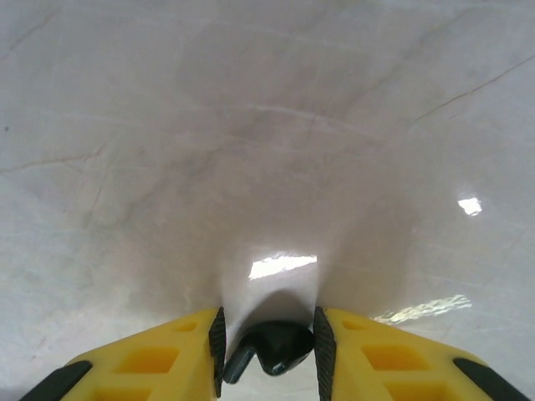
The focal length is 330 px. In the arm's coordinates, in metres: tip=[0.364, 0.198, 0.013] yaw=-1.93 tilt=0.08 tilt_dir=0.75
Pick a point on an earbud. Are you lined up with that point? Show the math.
Earbud: at (280, 345)
Going straight down, the gripper lands at: (268, 325)
Error right in the image: about 0.004 m
Error up in the image: about -0.002 m
Image right, in the arm's axes = (cos(yaw), sin(yaw)) = (cos(-1.93), sin(-1.93)) = (-0.352, -0.936)
Image up, in the arm's axes = (-sin(yaw), cos(yaw)) = (0.936, -0.352)
Move = error right * image right + error up * image up = 0.004 * (-0.352, -0.936) + (-0.002) * (0.936, -0.352) = (-0.003, -0.003) m
Goal = tip + move = (0.364, 0.198) + (-0.003, -0.003) = (0.361, 0.195) m
Length of the move = sqrt((-0.003)^2 + (-0.003)^2) = 0.004 m
Lined up (within 0.02 m)? 0.004 < 0.02, so yes
